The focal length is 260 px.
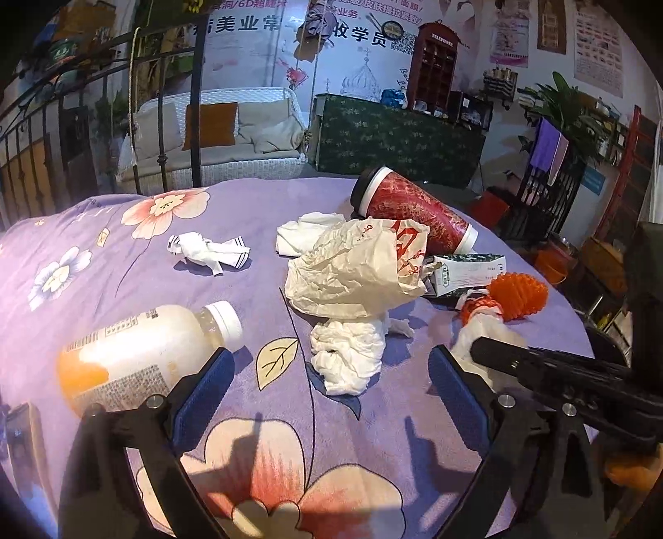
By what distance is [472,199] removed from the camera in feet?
7.77

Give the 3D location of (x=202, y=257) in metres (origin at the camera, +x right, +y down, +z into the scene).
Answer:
(-0.136, -0.022, 0.240)

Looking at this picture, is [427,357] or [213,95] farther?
[213,95]

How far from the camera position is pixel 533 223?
1505 mm

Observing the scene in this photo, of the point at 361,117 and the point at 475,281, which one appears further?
the point at 361,117

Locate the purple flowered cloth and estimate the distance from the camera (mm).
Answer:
[249,216], 342 mm

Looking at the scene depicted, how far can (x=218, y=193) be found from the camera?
1.206ft

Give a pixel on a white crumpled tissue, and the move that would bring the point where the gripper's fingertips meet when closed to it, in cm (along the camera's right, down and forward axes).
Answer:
[348,357], offset (1.2, 2.2, 4.8)

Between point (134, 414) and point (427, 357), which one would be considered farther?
point (427, 357)

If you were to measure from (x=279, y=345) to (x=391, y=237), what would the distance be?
4.83 inches

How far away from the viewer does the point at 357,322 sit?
0.630 feet

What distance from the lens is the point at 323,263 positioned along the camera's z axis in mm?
228

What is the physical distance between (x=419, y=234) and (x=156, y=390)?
0.21 m

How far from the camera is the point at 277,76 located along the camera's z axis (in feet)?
5.96

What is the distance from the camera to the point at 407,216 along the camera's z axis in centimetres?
32.0

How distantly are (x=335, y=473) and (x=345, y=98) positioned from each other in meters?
2.37

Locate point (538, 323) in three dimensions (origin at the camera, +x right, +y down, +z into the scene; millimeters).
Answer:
(266, 58, 245)

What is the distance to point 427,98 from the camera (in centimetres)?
216.7

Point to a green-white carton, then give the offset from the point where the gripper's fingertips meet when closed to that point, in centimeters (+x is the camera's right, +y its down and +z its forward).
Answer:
(468, 274), offset (15.4, -3.9, 12.9)

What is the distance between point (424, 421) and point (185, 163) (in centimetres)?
147.7
